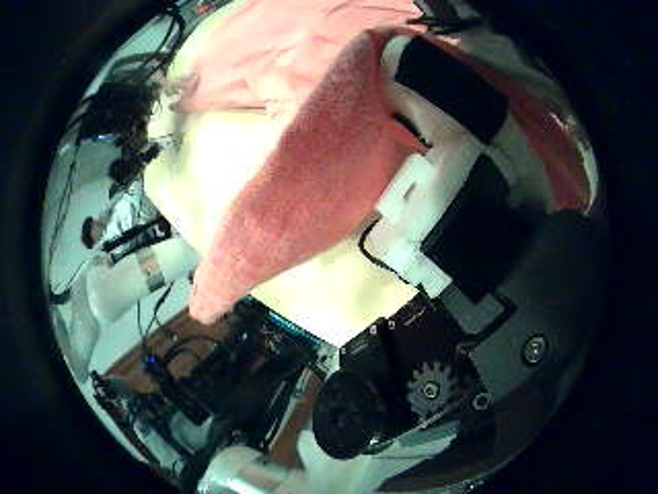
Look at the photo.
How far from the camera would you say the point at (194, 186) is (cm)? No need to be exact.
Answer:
21 centimetres or so.
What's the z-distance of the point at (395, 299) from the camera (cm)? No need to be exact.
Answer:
Estimated at 15 centimetres.
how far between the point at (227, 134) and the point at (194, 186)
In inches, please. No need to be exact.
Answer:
I get 5 inches.
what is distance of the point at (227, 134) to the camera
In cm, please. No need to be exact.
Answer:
Roughly 15 centimetres.
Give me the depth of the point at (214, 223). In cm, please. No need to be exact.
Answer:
That's 21 centimetres.
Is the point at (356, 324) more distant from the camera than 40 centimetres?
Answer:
No
